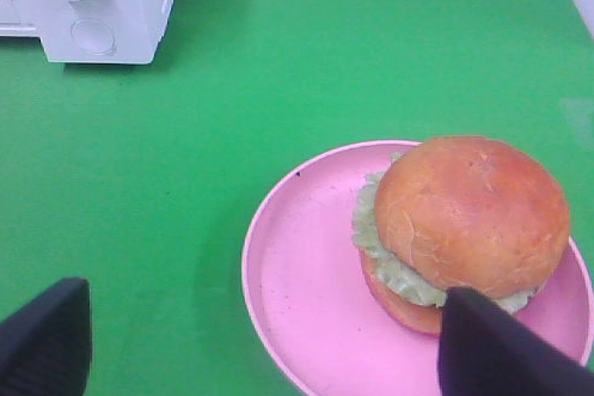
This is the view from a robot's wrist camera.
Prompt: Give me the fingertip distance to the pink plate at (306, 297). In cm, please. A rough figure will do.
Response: 26 cm

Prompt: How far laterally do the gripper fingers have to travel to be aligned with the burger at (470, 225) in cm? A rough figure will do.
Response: 10 cm right

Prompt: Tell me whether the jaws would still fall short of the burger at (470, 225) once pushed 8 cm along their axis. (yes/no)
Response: yes

